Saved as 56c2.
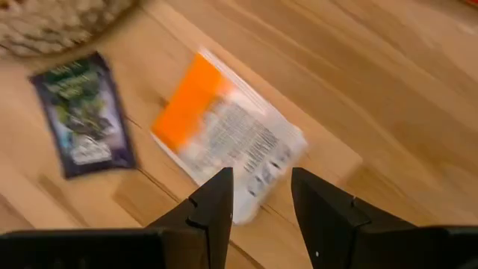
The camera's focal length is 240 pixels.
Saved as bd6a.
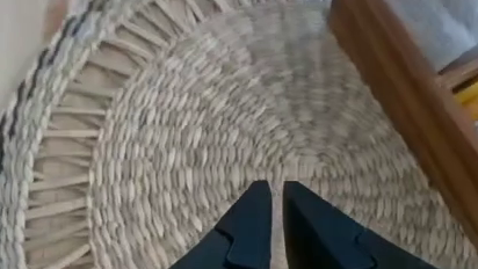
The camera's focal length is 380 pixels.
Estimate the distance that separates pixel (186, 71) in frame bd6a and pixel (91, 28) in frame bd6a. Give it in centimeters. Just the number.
8
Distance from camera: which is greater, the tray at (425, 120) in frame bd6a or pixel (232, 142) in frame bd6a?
pixel (232, 142) in frame bd6a
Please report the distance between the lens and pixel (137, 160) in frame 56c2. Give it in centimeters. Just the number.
16
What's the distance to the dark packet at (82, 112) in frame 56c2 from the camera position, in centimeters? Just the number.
16
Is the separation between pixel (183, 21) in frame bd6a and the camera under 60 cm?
yes
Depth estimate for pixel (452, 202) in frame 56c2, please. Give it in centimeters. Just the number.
10
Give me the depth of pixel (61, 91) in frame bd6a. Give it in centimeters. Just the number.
24
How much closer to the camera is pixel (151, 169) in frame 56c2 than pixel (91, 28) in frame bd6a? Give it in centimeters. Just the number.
10
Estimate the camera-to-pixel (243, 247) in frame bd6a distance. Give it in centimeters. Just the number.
7
